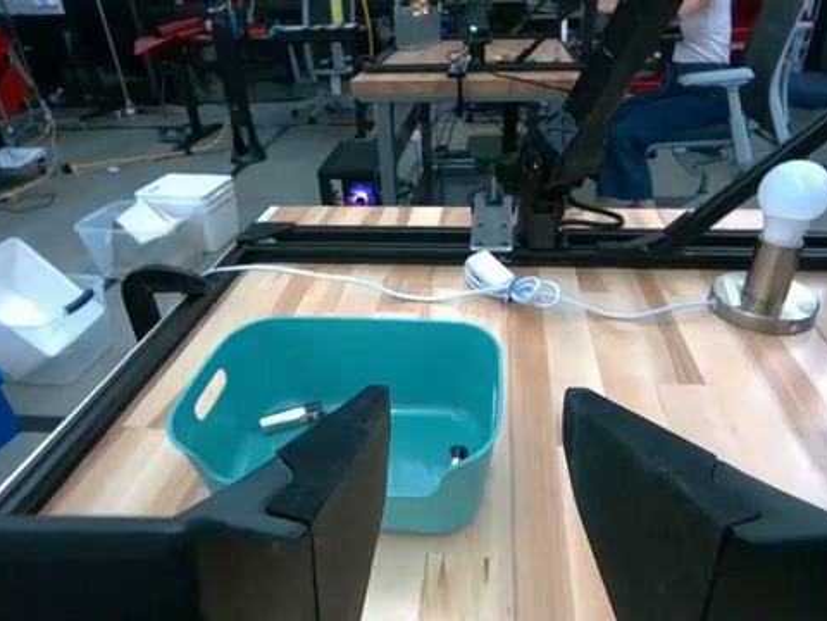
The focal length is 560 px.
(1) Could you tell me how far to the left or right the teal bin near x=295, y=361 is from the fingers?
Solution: Left by 11.7 cm
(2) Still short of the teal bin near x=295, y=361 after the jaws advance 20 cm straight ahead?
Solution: Yep
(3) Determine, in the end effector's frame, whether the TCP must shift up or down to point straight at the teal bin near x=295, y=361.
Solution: Down
